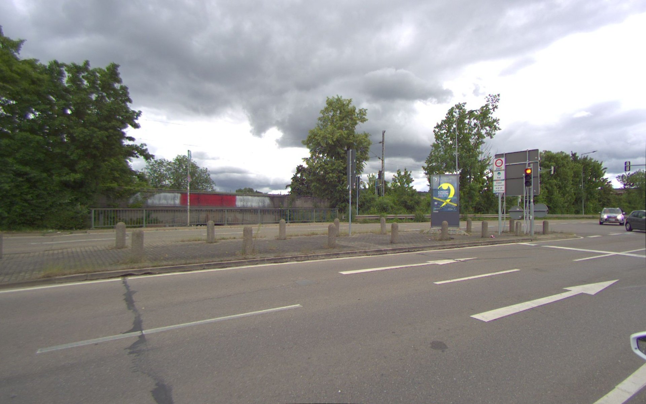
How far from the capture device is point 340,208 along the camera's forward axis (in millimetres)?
28369

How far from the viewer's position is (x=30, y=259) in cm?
809

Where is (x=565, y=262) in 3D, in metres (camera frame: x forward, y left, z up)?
(8.78, -6.37, -1.49)

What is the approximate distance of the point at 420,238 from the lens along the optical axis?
513 inches

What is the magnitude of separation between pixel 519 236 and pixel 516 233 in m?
1.45

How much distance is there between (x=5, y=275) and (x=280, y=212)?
25347 millimetres

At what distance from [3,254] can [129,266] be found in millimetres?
4827

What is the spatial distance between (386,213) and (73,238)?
22.1 m

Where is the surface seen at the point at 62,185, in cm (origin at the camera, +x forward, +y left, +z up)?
(1821, 1449, 101)

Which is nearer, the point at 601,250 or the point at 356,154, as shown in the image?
the point at 601,250

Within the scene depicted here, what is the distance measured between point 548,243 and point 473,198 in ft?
89.5

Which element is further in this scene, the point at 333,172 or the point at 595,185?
the point at 595,185

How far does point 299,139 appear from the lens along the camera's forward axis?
97.2 feet

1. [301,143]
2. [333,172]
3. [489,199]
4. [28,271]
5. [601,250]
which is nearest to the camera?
[28,271]

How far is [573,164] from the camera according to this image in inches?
2167

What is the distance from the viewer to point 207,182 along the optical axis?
167 feet

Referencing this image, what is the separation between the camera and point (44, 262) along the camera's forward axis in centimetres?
775

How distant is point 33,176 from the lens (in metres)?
15.5

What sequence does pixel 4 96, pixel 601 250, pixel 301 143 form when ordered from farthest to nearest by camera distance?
1. pixel 301 143
2. pixel 4 96
3. pixel 601 250

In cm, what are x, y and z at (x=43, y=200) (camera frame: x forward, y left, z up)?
(1574, 1337, 17)

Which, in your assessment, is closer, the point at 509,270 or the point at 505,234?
the point at 509,270

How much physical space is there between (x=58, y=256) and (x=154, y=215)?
18261 mm

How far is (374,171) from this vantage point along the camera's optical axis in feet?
169
